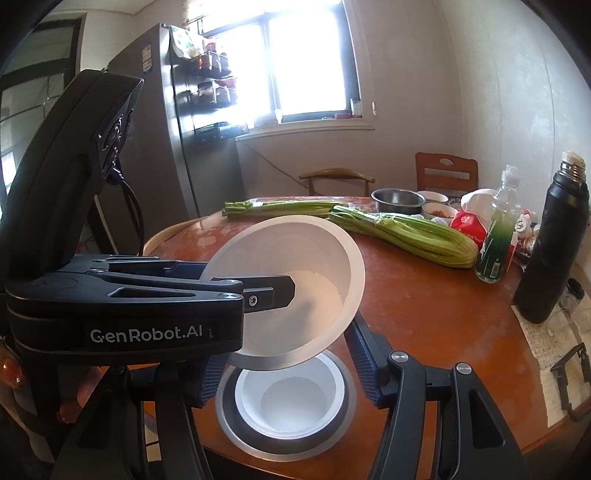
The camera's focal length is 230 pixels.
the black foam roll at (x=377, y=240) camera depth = no black foam roll in this image
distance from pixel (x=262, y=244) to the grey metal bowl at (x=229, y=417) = 7.0 inches
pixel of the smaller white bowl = (x=292, y=403)
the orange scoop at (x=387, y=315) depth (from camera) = not in view
